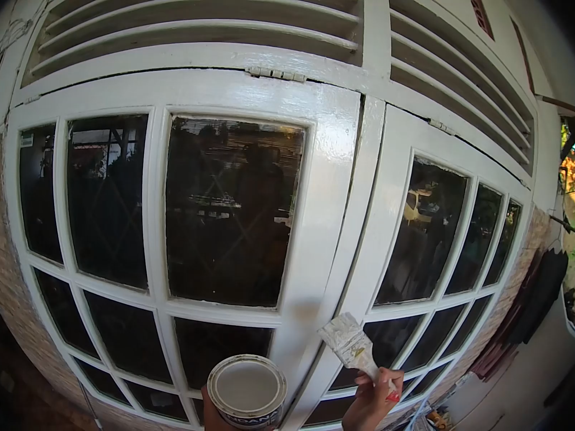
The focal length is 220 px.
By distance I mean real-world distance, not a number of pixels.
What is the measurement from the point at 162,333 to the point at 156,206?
11.09 inches

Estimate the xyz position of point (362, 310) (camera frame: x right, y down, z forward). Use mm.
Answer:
(162, 202, 423)

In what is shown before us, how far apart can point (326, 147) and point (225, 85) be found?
180mm

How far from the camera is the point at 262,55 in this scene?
27.1cm

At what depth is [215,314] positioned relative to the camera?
36.5 centimetres

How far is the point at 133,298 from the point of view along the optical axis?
0.34 meters

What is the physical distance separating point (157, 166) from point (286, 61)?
25.6cm

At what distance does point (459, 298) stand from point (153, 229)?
818 mm

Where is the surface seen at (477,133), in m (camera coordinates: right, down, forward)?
(0.475, -0.199, 0.366)

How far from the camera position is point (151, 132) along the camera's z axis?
27.3 cm

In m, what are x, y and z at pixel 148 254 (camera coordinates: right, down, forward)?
(-0.237, 0.068, 0.320)

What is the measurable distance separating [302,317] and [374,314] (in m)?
0.17

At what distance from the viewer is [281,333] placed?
0.40 metres

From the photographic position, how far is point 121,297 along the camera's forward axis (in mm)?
331

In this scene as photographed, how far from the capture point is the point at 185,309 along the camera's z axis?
354 millimetres

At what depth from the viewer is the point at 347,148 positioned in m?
0.33

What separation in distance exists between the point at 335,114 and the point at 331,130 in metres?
0.03

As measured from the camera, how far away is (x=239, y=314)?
373 millimetres
